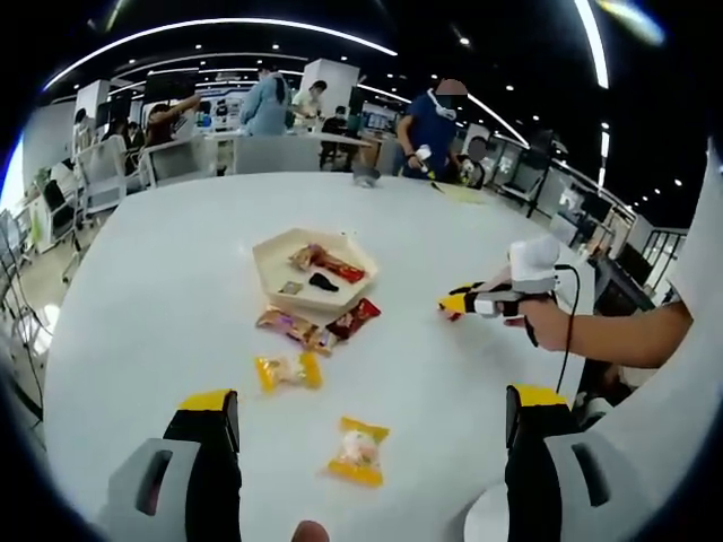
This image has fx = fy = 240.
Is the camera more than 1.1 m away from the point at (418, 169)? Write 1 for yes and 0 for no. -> 1
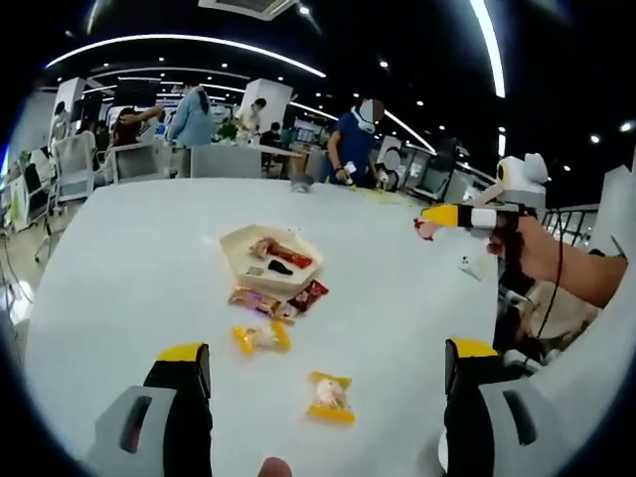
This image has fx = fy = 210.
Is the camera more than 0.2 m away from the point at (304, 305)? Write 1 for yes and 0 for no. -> 1
